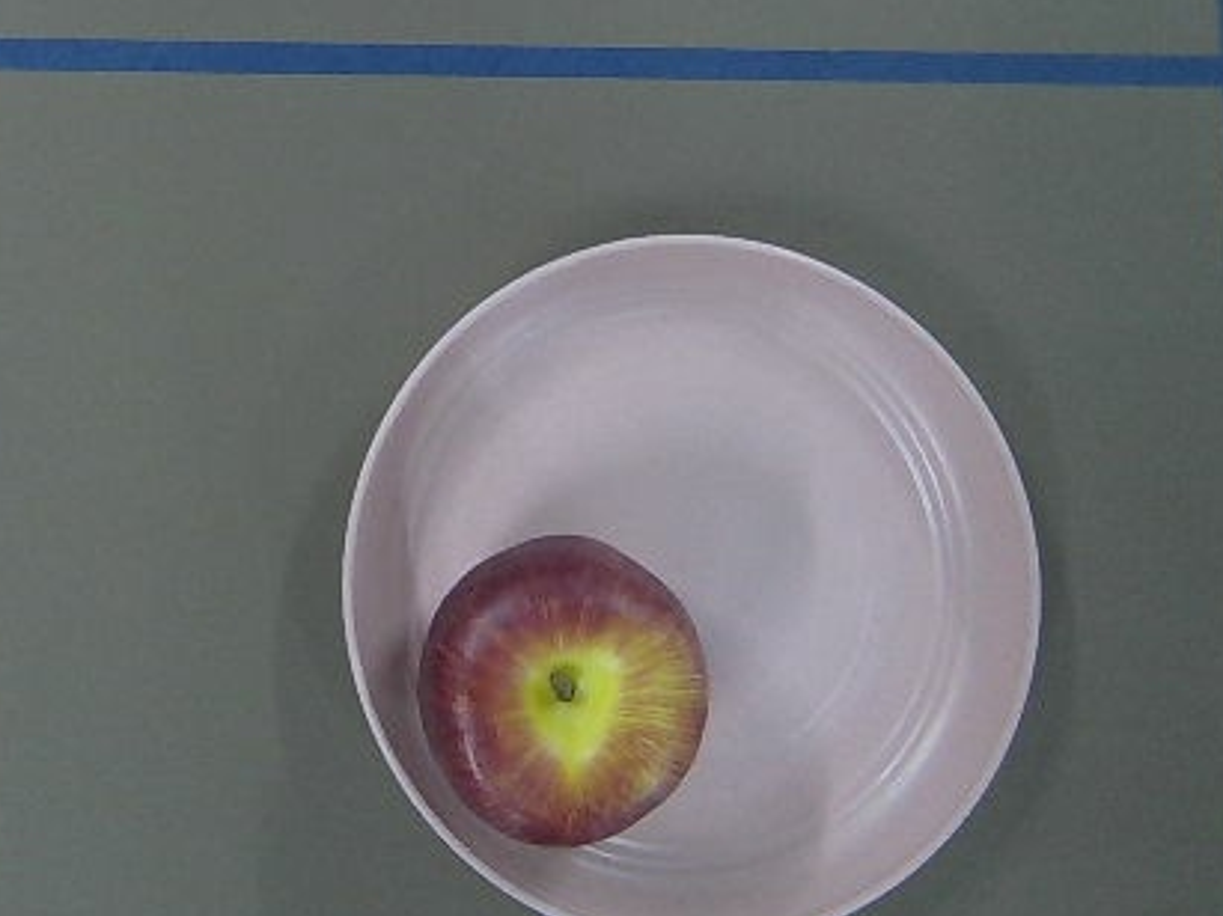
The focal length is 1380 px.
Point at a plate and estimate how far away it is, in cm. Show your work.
Location: (715, 408)
Endpoints: (343, 591), (1037, 591)
Size in pixels = 1037 - 343 = 694 px
True size ≈ 20.1 cm
Depth = focal length · true size / size in pixels = 1380 · 20.1 / 694 = 40.0 cm
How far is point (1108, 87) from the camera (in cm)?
44.0
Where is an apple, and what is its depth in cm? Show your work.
Location: (563, 664)
Endpoints: (479, 564), (644, 811)
Size in pixels = √((644 - 479)² + (811 - 564)²) = 297 px
True size ≈ 7.3 cm
Depth = focal length · true size / size in pixels = 1380 · 7.3 / 297 = 33.9 cm
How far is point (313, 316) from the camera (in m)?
0.425
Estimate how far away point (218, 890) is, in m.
0.406
